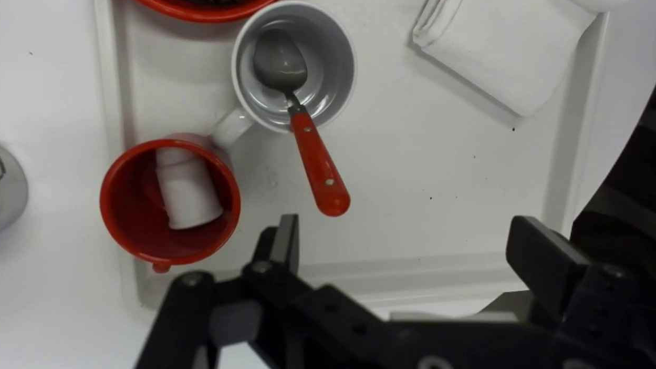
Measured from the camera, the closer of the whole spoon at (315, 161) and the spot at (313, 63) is the whole spoon at (315, 161).
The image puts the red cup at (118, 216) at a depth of 28 cm.
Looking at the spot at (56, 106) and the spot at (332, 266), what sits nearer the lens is the spot at (56, 106).
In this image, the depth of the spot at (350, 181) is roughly 38 cm.
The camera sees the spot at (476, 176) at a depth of 41 cm.
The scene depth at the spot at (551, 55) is 36 cm.
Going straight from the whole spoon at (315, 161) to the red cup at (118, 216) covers 16 cm.
